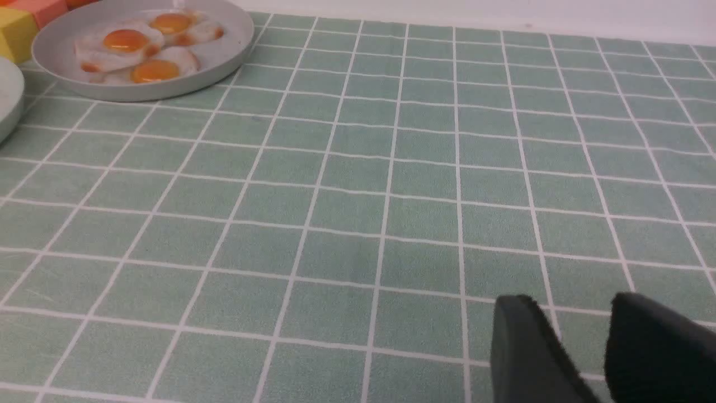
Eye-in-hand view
Are the camera and the eggs at (133, 50) separated by more than 800 millimetres? Write 1 for yes and 0 for no.
0
When you look at this photo, can you tell me which of the two, point (65, 322) or point (163, 66), is positioned farther away from the camera that took it?
point (163, 66)
hey which is further back, point (643, 106) or point (26, 276)
point (643, 106)
How far away does point (297, 326) sit from the point where this was shot? Roughly is fine.
269 millimetres
What's the range from the camera to point (552, 210)? Roughly is fine.
338 millimetres
If you stretched a string from point (571, 69) straight to the eggs at (133, 50), how long would it be? Roughly is fine.
402 millimetres
How far is point (571, 69) from where the picture was taken? Roughly is fine.
486 millimetres
